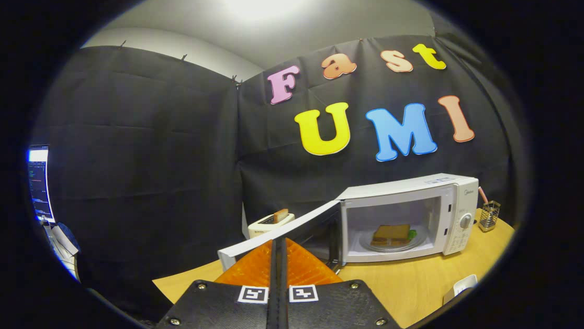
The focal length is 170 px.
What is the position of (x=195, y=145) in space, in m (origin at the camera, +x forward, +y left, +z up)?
(0.840, 0.529, 0.125)

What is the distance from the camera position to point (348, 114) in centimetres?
80.5

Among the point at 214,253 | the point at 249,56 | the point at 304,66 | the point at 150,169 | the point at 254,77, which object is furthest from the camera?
the point at 249,56

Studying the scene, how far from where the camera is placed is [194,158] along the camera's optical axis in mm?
824

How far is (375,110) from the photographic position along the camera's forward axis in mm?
730

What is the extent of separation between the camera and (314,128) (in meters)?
0.891

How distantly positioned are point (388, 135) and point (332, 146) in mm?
289

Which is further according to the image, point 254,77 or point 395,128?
point 254,77

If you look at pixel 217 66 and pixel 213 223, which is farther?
pixel 217 66

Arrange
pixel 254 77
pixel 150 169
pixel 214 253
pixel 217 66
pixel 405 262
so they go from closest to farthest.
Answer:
pixel 405 262
pixel 150 169
pixel 214 253
pixel 254 77
pixel 217 66

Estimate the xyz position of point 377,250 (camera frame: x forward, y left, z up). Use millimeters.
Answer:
(387, -251, -274)

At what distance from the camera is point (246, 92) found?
3.787 ft

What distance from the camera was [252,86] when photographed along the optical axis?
114.0cm

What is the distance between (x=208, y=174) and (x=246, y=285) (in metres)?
0.924

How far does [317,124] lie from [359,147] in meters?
0.266

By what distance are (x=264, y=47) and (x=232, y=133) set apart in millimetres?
1547

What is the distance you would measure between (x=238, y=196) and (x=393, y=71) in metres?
1.266

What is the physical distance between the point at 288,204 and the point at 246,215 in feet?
1.121

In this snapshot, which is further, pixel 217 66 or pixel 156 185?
pixel 217 66

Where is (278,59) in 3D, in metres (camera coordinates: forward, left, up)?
(1.890, 0.155, 1.626)

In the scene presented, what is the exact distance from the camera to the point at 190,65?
81.7 centimetres

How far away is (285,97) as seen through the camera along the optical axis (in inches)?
39.35

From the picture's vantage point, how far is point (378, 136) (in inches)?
28.44
